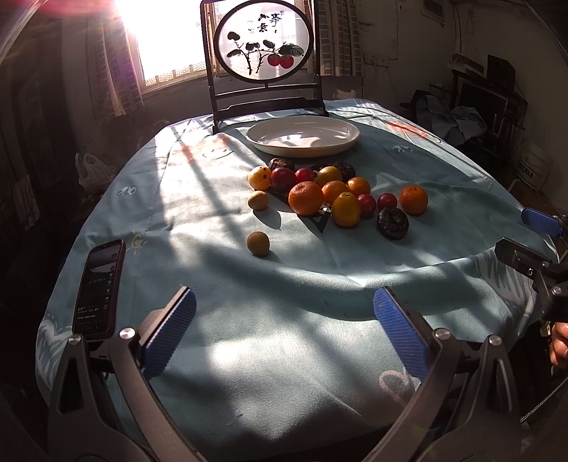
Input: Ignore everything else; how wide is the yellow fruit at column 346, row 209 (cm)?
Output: about 3.6 cm
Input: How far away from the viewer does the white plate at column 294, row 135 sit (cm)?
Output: about 50.3 cm
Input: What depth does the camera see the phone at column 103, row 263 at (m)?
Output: about 0.232 m
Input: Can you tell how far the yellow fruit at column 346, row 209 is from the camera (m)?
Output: about 0.253 m
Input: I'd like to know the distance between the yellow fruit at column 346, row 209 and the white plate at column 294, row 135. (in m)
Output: about 0.324 m
